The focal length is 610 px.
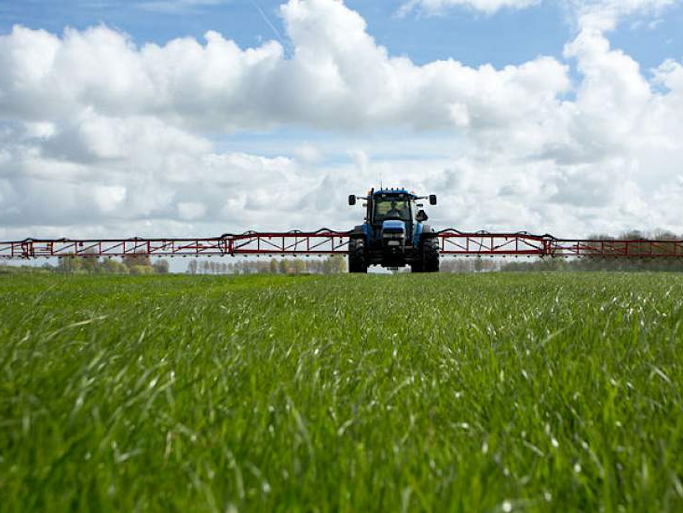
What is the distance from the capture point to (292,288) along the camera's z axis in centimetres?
1023

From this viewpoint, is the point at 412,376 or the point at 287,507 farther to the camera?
the point at 412,376

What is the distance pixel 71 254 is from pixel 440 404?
3805 cm

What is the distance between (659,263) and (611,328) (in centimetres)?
4087

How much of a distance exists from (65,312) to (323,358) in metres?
2.50

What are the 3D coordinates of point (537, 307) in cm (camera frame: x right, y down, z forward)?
(174, 45, 529)

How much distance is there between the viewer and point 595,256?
118 ft

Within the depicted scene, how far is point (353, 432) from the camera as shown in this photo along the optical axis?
5.53ft

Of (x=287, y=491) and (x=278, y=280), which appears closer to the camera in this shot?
(x=287, y=491)

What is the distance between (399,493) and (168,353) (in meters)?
1.87

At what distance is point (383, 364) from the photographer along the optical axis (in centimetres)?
298

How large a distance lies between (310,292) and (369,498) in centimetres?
742

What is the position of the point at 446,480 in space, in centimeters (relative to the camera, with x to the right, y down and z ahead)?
(22, 47, 125)

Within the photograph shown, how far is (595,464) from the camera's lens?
62.3 inches

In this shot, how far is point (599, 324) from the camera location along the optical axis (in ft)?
12.9

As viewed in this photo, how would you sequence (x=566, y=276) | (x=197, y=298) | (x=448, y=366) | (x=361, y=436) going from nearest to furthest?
(x=361, y=436)
(x=448, y=366)
(x=197, y=298)
(x=566, y=276)

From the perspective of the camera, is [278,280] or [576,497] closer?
[576,497]

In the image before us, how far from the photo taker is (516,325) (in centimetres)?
398

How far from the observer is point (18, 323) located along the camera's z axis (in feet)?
10.8

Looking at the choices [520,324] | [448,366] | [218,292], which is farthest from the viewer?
[218,292]

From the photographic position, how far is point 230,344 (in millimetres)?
3055

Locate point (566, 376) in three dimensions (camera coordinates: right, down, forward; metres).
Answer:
(0.93, 0.49, 2.45)

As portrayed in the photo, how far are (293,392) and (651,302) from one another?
14.3 ft
